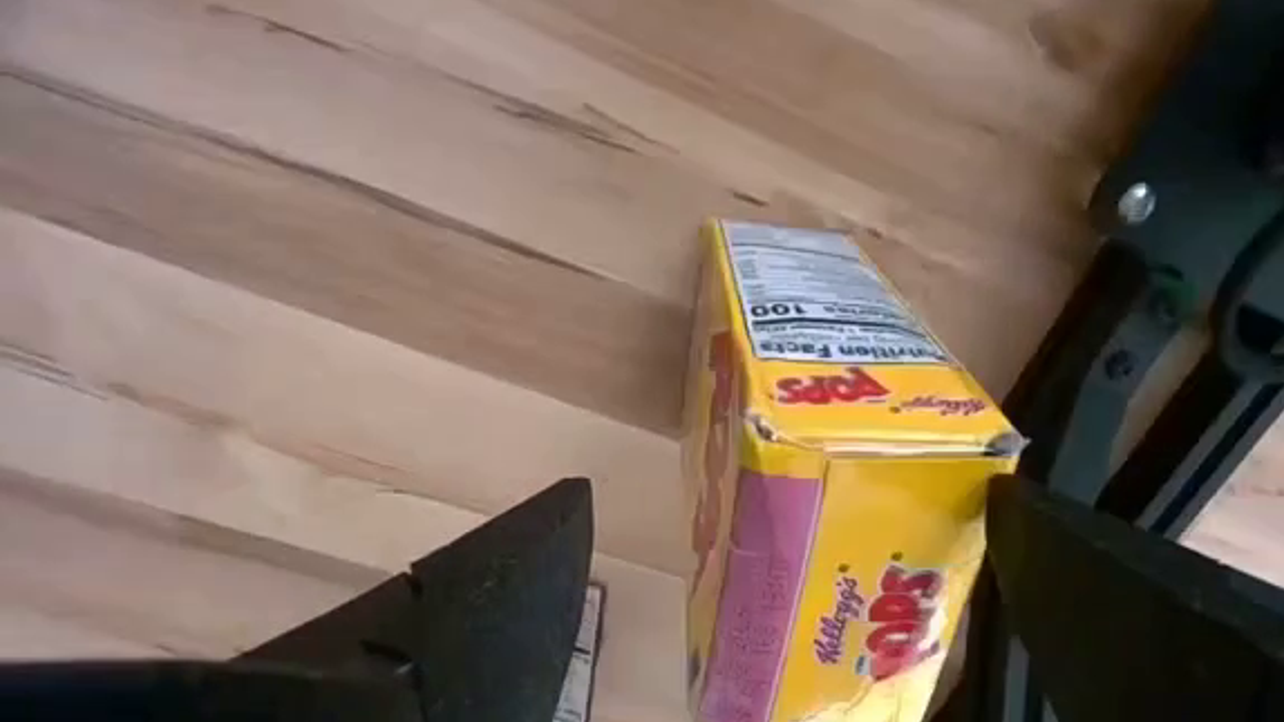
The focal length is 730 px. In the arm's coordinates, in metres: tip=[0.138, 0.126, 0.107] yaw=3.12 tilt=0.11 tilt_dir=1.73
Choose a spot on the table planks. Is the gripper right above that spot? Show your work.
Table planks: at (336, 271)
Spot straight below the gripper: (795, 505)
Offset right in the image: about -0.122 m
Offset up in the image: about 0.000 m
Image right, in the arm's axes = (cos(yaw), sin(yaw)) = (cos(3.12), sin(3.12)) = (-1.000, 0.022)
Image up, in the arm's axes = (-sin(yaw), cos(yaw)) = (-0.022, -1.000)
Move = offset right * image right + offset up * image up = -0.122 * (-1.000, 0.022) + 0.000 * (-0.022, -1.000) = (0.122, -0.003) m
New position = tip + move = (0.138, 0.126) + (0.122, -0.003) = (0.260, 0.123) m
Length of the move = sqrt(0.122^2 + (-0.003)^2) = 0.122 m
Lined up (within 0.02 m)? 0.122 >= 0.02, so no
